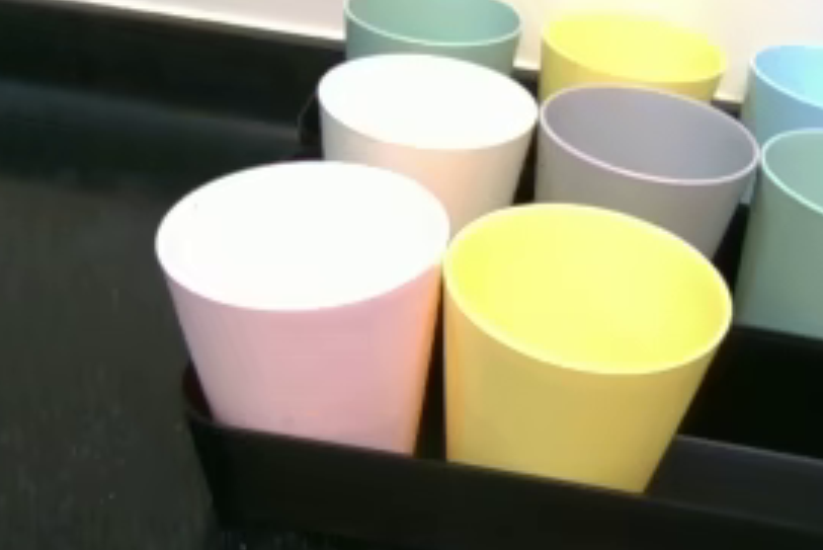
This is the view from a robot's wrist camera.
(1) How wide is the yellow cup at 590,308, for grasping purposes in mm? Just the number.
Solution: 66
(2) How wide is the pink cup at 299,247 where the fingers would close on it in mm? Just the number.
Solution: 68
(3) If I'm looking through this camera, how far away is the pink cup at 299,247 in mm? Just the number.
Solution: 290
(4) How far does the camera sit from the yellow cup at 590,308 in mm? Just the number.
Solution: 299
